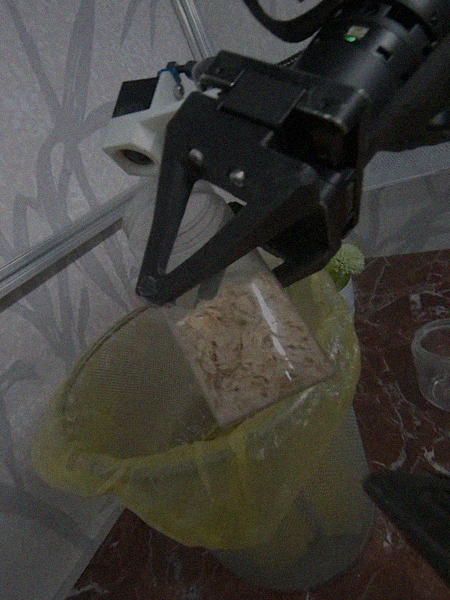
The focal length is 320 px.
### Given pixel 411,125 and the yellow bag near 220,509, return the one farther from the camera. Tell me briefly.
The yellow bag near 220,509, I'd say.

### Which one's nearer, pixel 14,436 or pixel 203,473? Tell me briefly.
Pixel 203,473 is closer.

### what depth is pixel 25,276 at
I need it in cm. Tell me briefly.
Approximately 40.5 centimeters.

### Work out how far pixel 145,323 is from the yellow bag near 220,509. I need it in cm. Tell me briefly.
24.9 centimeters or so.

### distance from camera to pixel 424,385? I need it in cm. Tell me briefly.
Close to 46.7 centimeters.

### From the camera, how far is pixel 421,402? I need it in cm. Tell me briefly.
I'd estimate 48.4 centimeters.

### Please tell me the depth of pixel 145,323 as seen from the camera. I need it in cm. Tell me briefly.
That's 40.0 centimeters.

